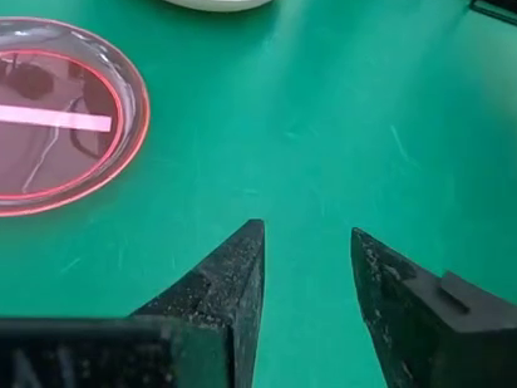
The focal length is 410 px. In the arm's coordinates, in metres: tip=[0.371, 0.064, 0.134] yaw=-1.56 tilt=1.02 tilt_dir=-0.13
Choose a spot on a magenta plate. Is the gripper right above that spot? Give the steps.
Magenta plate: at (4, 113)
Going straight down, the gripper lands at: (228, 354)
Gap right in the image ~ -0.153 m
Gap up in the image ~ 0.131 m
Image right, in the arm's axes = (cos(yaw), sin(yaw)) = (cos(-1.56), sin(-1.56)) = (0.011, -1.000)
Image up, in the arm's axes = (-sin(yaw), cos(yaw)) = (1.000, 0.011)
Move = gap right * image right + gap up * image up = -0.153 * (0.011, -1.000) + 0.131 * (1.000, 0.011) = (0.129, 0.154) m
Target = tip + move = (0.371, 0.064) + (0.129, 0.154) = (0.500, 0.218) m
Length of the move = sqrt(0.129**2 + 0.154**2) = 0.201 m
Lined up (within 0.02 m)? 0.201 >= 0.02, so no
